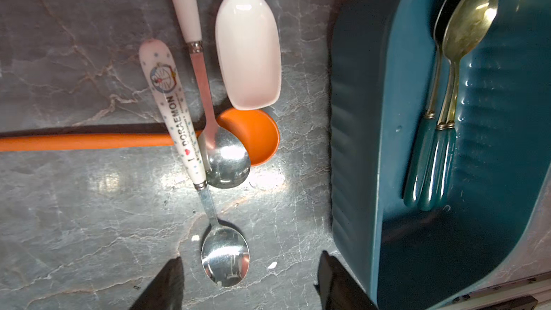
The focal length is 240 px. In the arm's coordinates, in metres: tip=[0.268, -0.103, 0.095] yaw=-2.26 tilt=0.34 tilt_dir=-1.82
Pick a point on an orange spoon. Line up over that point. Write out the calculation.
Orange spoon: pixel (62, 140)
Spot straight below the gripper: (219, 178)
Gap right in the image ~ -0.085 m
Gap up in the image ~ 0.034 m
Image right, in the arm's axes = (cos(yaw), sin(yaw)) = (cos(-2.26), sin(-2.26)) = (-0.636, -0.772)
Image up, in the arm's axes = (-sin(yaw), cos(yaw)) = (0.772, -0.636)
Move = gap right * image right + gap up * image up = -0.085 * (-0.636, -0.772) + 0.034 * (0.772, -0.636) = (0.080, 0.044) m
Target = tip + move = (0.268, -0.103) + (0.080, 0.044) = (0.348, -0.059) m
Length of the move = sqrt(0.080**2 + 0.044**2) = 0.091 m
Already lined up (within 0.02 m)? 0.091 >= 0.02, so no
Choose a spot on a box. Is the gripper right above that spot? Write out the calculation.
Box: pixel (356, 143)
Spot straight below the gripper: (219, 178)
Gap right in the image ~ 0.079 m
Gap up in the image ~ 0.026 m
Image right, in the arm's axes = (cos(yaw), sin(yaw)) = (cos(-2.26), sin(-2.26)) = (-0.636, -0.772)
Image up, in the arm's axes = (-sin(yaw), cos(yaw)) = (0.772, -0.636)
Move = gap right * image right + gap up * image up = 0.079 * (-0.636, -0.772) + 0.026 * (0.772, -0.636) = (-0.030, -0.078) m
Target = tip + move = (0.268, -0.103) + (-0.030, -0.078) = (0.238, -0.181) m
Length of the move = sqrt((-0.030)**2 + (-0.078)**2) = 0.084 m
Lined up (within 0.02 m)? 0.084 >= 0.02, so no
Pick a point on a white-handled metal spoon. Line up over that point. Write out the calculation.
White-handled metal spoon: pixel (227, 155)
Spot straight below the gripper: (219, 178)
Gap right in the image ~ 0.006 m
Gap up in the image ~ 0.016 m
Image right, in the arm's axes = (cos(yaw), sin(yaw)) = (cos(-2.26), sin(-2.26)) = (-0.636, -0.772)
Image up, in the arm's axes = (-sin(yaw), cos(yaw)) = (0.772, -0.636)
Move = gap right * image right + gap up * image up = 0.006 * (-0.636, -0.772) + 0.016 * (0.772, -0.636) = (0.009, -0.015) m
Target = tip + move = (0.268, -0.103) + (0.009, -0.015) = (0.277, -0.118) m
Length of the move = sqrt(0.009**2 + (-0.015)**2) = 0.017 m
Already lined up (within 0.02 m)? 0.017 < 0.02, so yes
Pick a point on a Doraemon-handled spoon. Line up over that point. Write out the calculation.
Doraemon-handled spoon: pixel (168, 108)
Spot straight below the gripper: (219, 178)
Gap right in the image ~ -0.027 m
Gap up in the image ~ 0.050 m
Image right, in the arm's axes = (cos(yaw), sin(yaw)) = (cos(-2.26), sin(-2.26)) = (-0.636, -0.772)
Image up, in the arm's axes = (-sin(yaw), cos(yaw)) = (0.772, -0.636)
Move = gap right * image right + gap up * image up = -0.027 * (-0.636, -0.772) + 0.050 * (0.772, -0.636) = (0.056, -0.011) m
Target = tip + move = (0.268, -0.103) + (0.056, -0.011) = (0.324, -0.114) m
Length of the move = sqrt(0.056**2 + (-0.011)**2) = 0.057 m
Already lined up (within 0.02 m)? 0.057 >= 0.02, so no
